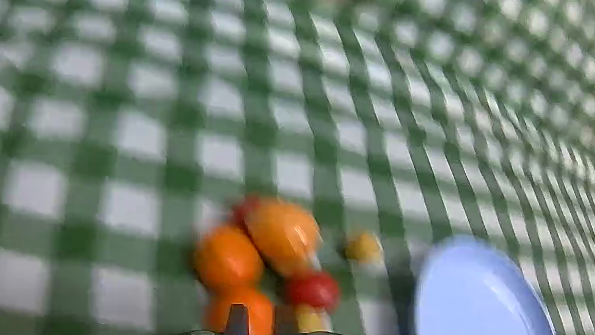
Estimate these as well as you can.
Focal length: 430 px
Q1. Where, left or right, would the checked cloth at (417, 34) be in a left-right mirrored copy of the picture?
A1. Left.

Q2. If you cut the photo vertically between the red round fruit at (318, 290) and the orange at (228, 261), would the orange at (228, 261) be on the right-hand piece?
A2. No.

Q3. A hand reaching in from which edge of the photo is more likely to knock the light-blue plate at (478, 311), left or right?
A3. Right.

